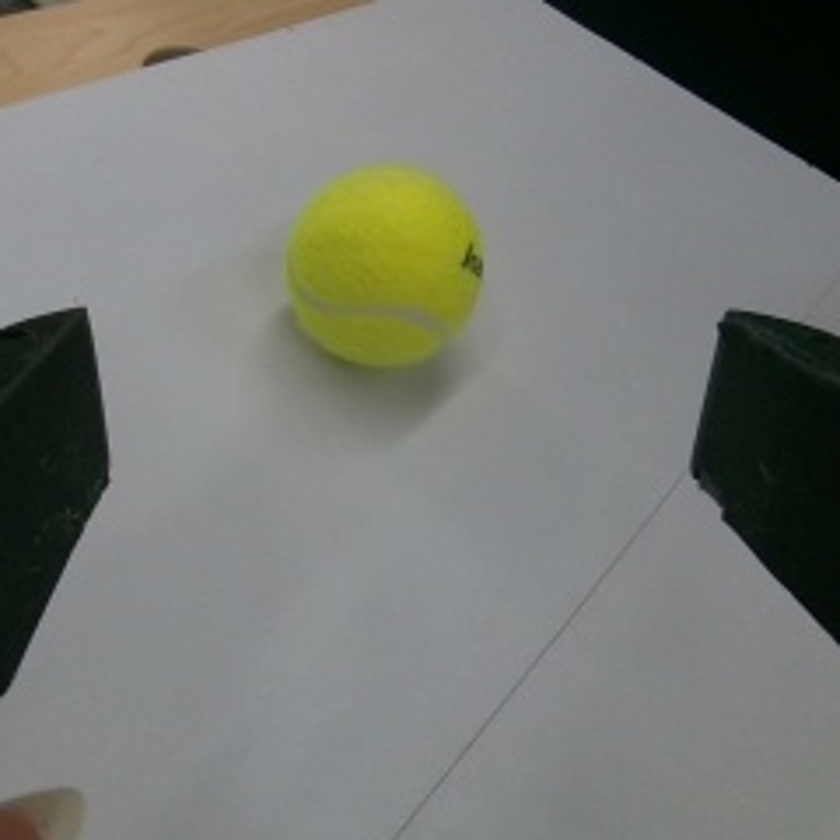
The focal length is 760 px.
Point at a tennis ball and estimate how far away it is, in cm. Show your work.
Location: (386, 236)
Edges: (385, 166), (385, 365)
Size in pixels = 365 - 166 = 199 px
Actual size ≈ 6.3 cm
Depth = focal length * actual size / size in pixels = 760 * 6.3 / 199 = 24.1 cm
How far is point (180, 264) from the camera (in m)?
0.29
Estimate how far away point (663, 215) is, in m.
0.38
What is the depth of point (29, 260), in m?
0.27
